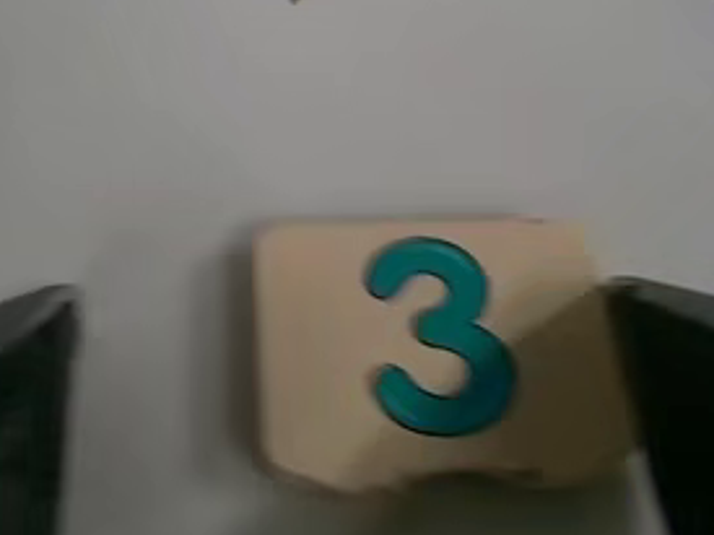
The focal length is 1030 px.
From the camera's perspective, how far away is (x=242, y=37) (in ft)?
0.414

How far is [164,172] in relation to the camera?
11.5 cm

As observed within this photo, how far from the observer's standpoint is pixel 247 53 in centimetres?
12.5

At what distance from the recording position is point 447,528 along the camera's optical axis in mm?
102

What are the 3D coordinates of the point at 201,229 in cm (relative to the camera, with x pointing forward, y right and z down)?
(11.2, -1.7, -0.4)

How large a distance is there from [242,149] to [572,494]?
5.1 centimetres

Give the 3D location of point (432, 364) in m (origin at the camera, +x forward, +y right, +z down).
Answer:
(0.107, 0.007, 0.010)

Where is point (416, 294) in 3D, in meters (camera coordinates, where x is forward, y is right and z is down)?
(0.110, 0.006, 0.003)

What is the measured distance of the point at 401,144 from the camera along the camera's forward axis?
121mm

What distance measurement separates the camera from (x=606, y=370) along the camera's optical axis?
0.109 meters

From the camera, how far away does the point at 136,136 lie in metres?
0.117

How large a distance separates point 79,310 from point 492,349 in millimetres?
43

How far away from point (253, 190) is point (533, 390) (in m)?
0.037

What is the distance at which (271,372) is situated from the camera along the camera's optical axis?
0.104 m

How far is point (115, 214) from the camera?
0.112 meters

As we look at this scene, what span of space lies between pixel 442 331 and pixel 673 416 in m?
0.024

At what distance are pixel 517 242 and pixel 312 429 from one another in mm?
31
